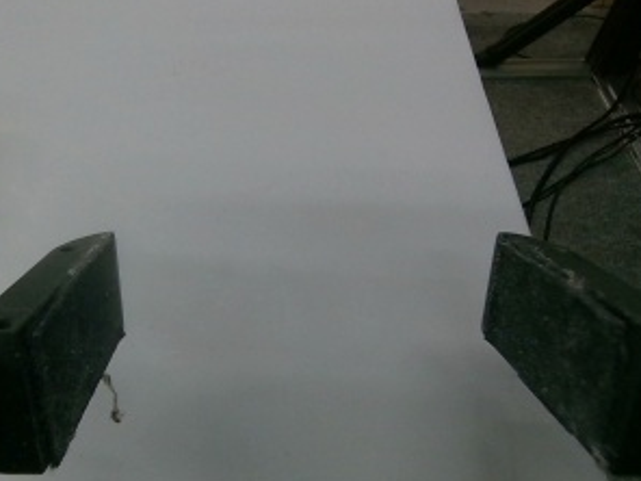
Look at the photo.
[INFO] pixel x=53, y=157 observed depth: 16.2 cm
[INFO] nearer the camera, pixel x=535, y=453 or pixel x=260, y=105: pixel x=535, y=453
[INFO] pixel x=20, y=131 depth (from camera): 17.2 cm
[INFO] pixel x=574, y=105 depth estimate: 113.7 cm
